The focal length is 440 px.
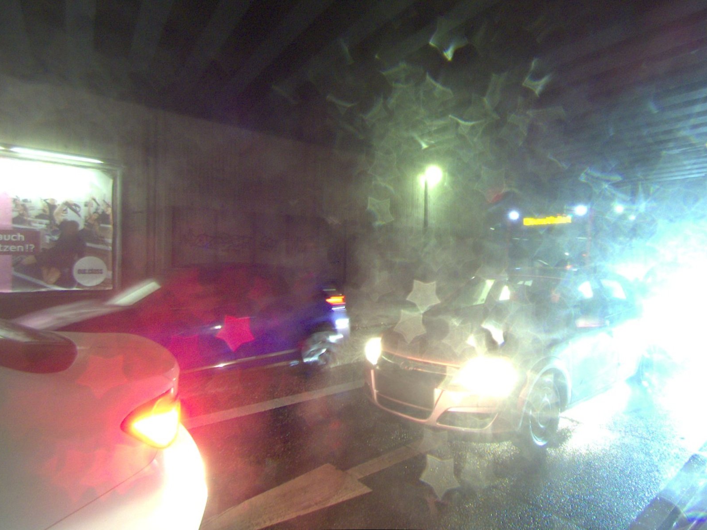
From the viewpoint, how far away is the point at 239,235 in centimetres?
1180

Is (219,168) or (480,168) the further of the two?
(480,168)

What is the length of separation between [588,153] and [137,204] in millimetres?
14856

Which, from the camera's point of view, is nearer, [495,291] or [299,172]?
[495,291]

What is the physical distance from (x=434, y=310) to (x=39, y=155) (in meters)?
8.66

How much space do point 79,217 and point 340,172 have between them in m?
7.19

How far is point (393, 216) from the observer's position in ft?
50.6

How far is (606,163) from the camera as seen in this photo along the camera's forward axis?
17154 millimetres

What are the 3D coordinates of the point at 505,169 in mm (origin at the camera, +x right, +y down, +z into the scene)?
(6755, -4089, 19156)

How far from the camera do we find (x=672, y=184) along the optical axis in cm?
2075

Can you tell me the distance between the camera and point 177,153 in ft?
35.3

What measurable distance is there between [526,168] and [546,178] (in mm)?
3121

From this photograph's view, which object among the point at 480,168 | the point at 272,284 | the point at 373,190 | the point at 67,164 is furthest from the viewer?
the point at 480,168

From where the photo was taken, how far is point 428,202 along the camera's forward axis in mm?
16536

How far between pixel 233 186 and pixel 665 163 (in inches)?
635

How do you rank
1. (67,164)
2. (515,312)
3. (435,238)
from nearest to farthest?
(515,312)
(67,164)
(435,238)

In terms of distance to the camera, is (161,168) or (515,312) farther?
(161,168)

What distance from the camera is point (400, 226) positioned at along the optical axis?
15666 mm

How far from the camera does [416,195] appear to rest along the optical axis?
16.2 meters

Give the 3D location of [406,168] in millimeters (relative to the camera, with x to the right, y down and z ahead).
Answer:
(1928, -3363, 15797)

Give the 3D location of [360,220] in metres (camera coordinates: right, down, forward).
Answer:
(0.25, -1.43, 14.46)

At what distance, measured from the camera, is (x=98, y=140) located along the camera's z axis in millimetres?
9710

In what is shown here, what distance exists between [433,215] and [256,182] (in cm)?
746
